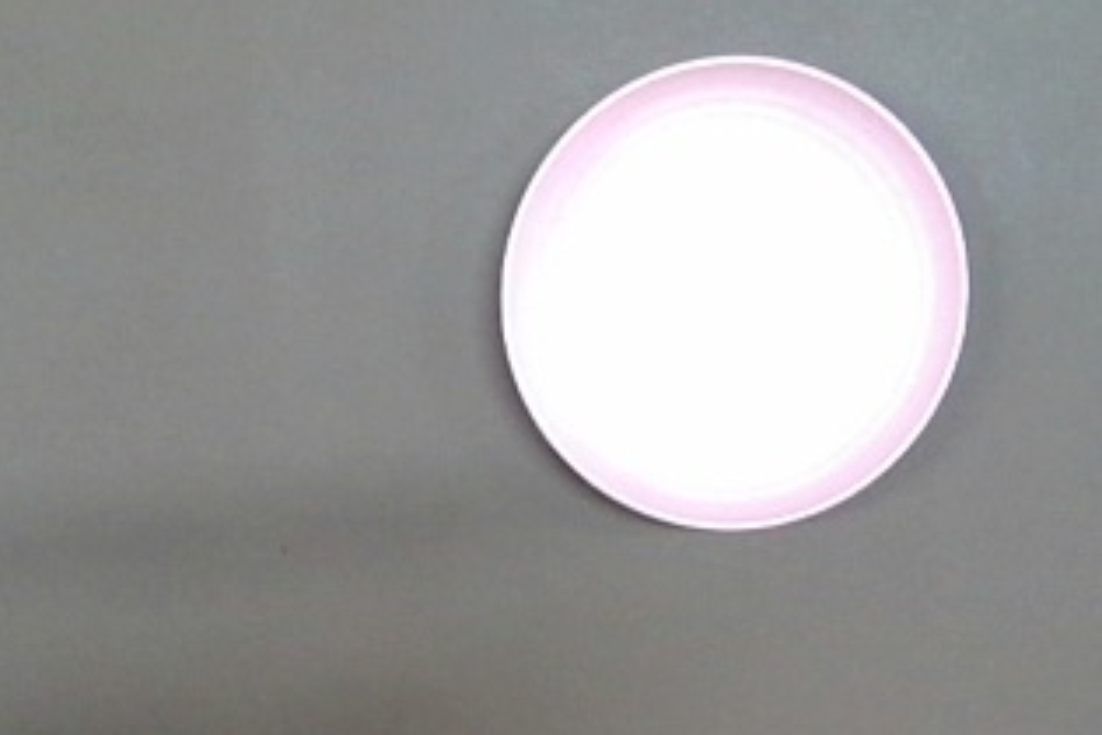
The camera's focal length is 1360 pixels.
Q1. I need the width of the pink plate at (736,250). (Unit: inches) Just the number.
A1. 7.7

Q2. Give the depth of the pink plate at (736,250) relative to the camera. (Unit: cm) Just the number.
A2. 57.9

